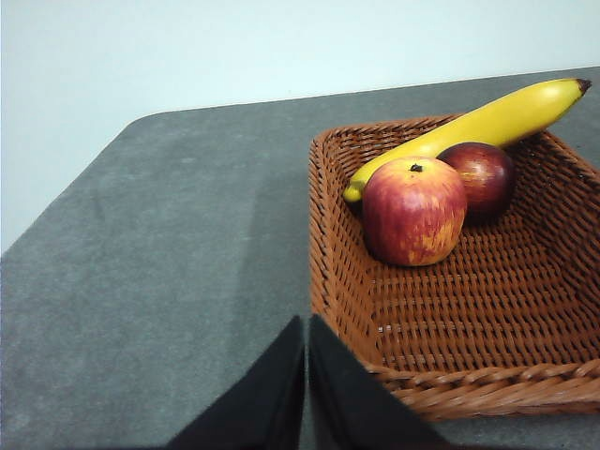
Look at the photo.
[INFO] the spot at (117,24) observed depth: 63.3 cm
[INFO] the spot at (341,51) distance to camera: 65.0 cm
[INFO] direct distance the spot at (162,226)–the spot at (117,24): 40.7 cm
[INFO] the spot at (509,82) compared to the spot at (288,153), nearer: the spot at (288,153)
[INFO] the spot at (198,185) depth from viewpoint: 46.4 cm
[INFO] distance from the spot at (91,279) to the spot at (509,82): 62.6 cm
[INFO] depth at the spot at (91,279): 34.0 cm
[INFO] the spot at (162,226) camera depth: 39.8 cm
